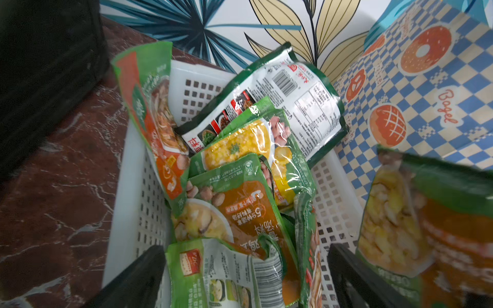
(1) Viewing the camera frame correctly, on which side of the gripper is the green packet at pixel (298, 88), right or left?
Solution: right
(2) If you counted objects on each side of the photo's vertical midline, which side's count, left or right, would leave out the bag at pixel (141, 65)?
Solution: right
(3) To close the horizontal gap between the green packet at pixel (298, 88) and the gripper by moving only the green packet at pixel (298, 88), should it be shifted left or right?
Solution: left
